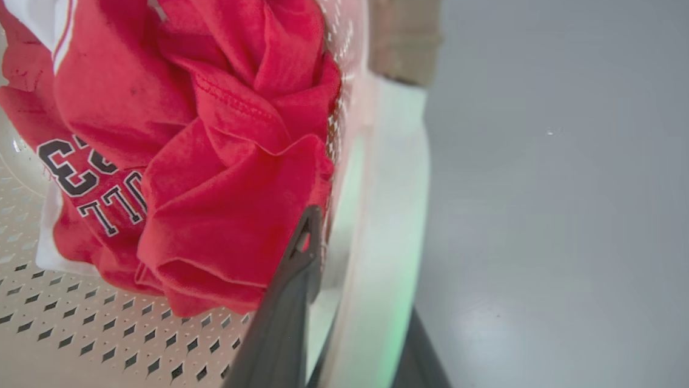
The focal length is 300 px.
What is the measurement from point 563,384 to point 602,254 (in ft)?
0.474

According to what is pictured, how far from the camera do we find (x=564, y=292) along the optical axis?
31.6 centimetres

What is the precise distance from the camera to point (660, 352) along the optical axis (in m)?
0.320

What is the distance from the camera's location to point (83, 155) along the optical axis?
15.8cm

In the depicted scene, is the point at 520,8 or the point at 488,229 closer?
the point at 520,8

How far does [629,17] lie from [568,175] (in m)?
0.132

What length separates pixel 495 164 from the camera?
0.287 metres

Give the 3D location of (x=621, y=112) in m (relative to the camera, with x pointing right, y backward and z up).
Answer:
(0.238, -0.262, 0.070)

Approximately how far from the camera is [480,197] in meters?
0.298

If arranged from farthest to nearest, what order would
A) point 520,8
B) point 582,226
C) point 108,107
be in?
point 582,226 > point 520,8 > point 108,107

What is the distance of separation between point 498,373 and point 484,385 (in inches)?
0.81

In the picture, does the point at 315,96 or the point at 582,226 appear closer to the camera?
the point at 315,96

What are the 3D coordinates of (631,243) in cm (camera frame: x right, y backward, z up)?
(28.4, -30.1, -4.9)

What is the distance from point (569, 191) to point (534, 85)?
0.109 metres

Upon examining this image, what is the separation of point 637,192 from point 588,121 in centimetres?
9.4

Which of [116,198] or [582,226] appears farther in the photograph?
[582,226]

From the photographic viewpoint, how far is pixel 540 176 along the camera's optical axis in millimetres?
288

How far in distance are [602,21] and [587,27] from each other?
1.1cm

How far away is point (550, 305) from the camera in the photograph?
1.038ft

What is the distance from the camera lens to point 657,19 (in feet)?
0.752

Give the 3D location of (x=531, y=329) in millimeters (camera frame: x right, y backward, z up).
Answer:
(193, -315, -141)

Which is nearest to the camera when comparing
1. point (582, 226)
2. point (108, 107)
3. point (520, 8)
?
point (108, 107)

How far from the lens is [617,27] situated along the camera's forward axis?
0.769ft
